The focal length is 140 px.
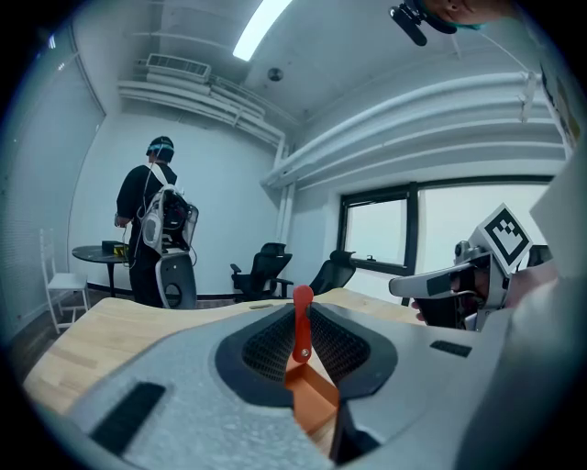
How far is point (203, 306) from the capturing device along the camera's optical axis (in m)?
1.556

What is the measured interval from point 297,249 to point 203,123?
2.543 metres

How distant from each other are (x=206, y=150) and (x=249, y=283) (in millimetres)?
2035

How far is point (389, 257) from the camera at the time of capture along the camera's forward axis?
1.325 m

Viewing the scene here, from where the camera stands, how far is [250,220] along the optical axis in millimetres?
2173

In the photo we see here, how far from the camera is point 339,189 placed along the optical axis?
1.710 m

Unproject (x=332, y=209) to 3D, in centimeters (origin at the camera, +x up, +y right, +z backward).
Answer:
(33.3, 46.2, -175.4)

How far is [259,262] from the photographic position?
1.453 meters

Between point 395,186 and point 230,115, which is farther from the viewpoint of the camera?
point 230,115

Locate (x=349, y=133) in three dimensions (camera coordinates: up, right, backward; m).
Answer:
(0.901, 0.468, -1.022)

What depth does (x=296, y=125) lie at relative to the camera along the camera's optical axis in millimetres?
2061

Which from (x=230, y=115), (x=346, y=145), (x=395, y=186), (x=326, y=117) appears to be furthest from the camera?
(x=326, y=117)

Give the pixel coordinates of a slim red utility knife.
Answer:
(300, 330)

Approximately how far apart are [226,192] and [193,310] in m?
1.882

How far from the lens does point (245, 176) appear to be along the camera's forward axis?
2.102m

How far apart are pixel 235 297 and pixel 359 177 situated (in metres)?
2.384

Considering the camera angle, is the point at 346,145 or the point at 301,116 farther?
the point at 301,116

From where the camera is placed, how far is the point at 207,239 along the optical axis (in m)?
1.766
